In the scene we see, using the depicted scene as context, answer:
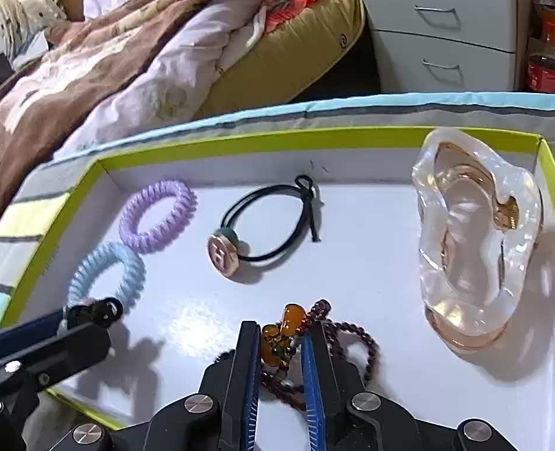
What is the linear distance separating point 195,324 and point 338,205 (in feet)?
0.298

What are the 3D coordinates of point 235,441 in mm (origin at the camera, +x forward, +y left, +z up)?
(64, 9, -44)

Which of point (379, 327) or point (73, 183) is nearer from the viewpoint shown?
point (379, 327)

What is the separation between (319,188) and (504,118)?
12.7 cm

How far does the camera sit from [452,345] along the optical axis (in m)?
0.119

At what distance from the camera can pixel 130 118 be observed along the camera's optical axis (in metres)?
0.507

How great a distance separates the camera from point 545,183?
0.421ft

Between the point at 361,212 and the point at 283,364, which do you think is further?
the point at 361,212

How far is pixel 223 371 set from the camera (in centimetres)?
8.6

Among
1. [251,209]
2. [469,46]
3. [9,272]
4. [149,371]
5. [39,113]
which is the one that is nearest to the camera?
[149,371]

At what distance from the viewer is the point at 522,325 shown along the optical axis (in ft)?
0.379

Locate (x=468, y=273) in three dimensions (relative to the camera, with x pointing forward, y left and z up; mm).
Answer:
(138, -81, -20)

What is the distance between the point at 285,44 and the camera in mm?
709

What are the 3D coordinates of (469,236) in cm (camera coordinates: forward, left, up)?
(14.8, -8.7, -0.4)

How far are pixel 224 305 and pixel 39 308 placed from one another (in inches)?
5.07

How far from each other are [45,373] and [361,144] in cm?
17.3

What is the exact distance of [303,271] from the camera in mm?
162

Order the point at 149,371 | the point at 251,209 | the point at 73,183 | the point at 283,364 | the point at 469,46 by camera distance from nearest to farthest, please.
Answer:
the point at 283,364 < the point at 149,371 < the point at 251,209 < the point at 73,183 < the point at 469,46

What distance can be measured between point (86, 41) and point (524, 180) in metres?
1.457

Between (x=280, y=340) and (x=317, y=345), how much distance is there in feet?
0.082

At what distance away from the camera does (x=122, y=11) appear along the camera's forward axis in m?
1.039

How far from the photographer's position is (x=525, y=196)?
105mm
